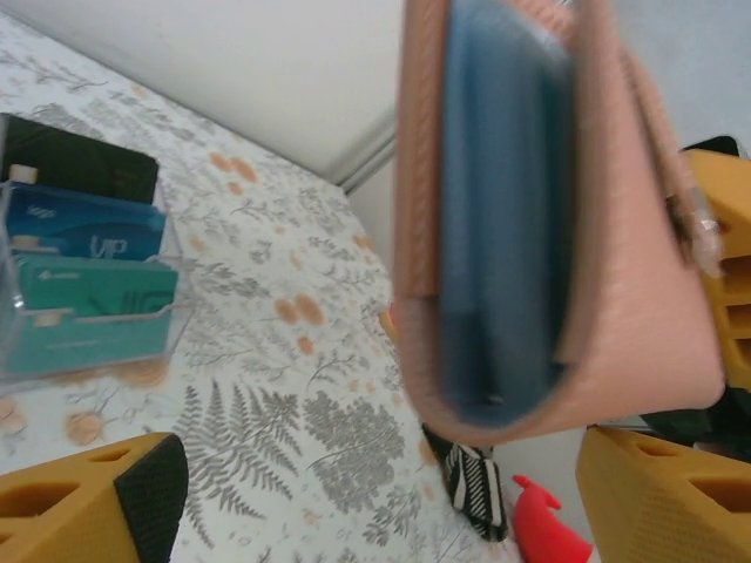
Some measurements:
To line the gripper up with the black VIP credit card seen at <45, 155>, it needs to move 17.6 centimetres left.
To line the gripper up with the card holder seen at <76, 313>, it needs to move 15.7 centimetres left.
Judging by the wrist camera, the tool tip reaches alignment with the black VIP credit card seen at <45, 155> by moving up.
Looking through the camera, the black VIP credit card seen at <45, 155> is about 24.1 centimetres away.
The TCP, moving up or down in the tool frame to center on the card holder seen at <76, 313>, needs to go 4.6 centimetres down.
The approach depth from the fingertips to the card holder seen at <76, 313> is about 13.8 centimetres.
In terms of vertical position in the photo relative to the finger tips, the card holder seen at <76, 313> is further up.
